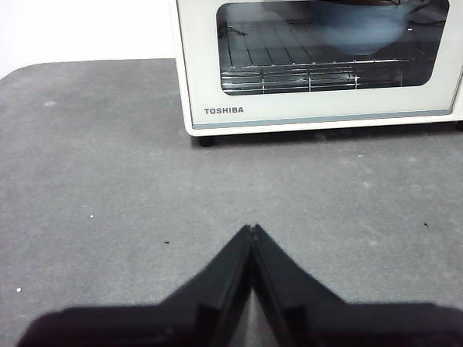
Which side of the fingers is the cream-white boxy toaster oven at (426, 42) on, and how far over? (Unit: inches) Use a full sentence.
Measured sideways from the fingers, the position of the cream-white boxy toaster oven at (426, 42) is 6.6 in right.
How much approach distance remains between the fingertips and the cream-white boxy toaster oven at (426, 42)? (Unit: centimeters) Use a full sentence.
Looking down the gripper's axis, the fingertips are behind the cream-white boxy toaster oven at (426, 42) by 25.7 cm.
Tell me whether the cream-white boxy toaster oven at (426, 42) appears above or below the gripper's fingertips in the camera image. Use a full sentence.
In the camera image, the cream-white boxy toaster oven at (426, 42) is above the gripper's fingertips.
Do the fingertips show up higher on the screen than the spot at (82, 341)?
Yes.
